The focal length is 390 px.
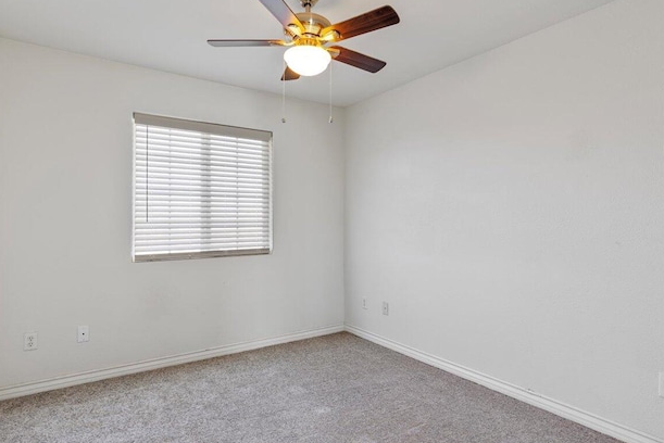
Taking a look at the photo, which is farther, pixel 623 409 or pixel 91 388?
pixel 91 388

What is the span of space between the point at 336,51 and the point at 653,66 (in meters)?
1.69

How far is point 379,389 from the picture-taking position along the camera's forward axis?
281 cm

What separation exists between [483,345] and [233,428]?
1.83 m

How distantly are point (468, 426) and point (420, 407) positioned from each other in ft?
1.07

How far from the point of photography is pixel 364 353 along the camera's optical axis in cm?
356

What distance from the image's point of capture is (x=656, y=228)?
6.67ft

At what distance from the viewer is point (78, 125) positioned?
116 inches

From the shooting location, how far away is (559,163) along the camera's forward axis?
2.44 meters

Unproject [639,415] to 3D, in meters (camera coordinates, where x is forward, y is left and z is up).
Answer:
(2.09, -1.67, -1.05)

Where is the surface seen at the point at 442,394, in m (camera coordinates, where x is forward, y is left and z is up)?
(2.72, -0.78, -1.21)

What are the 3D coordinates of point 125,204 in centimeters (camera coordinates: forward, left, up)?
(311, 165, 14)

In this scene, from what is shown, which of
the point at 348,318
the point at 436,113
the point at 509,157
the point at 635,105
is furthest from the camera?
the point at 348,318

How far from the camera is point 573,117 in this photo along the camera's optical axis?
7.76 feet

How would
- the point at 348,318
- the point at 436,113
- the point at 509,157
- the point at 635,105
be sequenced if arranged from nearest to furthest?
the point at 635,105, the point at 509,157, the point at 436,113, the point at 348,318

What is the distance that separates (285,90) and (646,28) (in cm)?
271

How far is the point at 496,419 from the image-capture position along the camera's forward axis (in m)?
2.38

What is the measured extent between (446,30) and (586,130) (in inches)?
42.3

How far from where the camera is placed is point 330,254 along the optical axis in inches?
167

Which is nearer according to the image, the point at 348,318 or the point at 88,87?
the point at 88,87

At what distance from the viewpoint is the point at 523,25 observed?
245 centimetres

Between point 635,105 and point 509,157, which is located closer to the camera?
point 635,105

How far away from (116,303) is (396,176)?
261 centimetres
